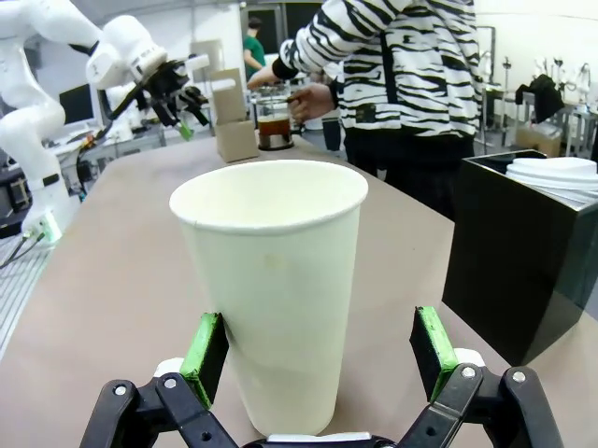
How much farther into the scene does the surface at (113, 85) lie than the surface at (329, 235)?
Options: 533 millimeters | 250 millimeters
533 millimeters

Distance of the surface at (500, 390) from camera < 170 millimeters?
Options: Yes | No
Yes

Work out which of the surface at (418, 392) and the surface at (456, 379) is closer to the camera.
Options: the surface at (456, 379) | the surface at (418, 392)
the surface at (456, 379)

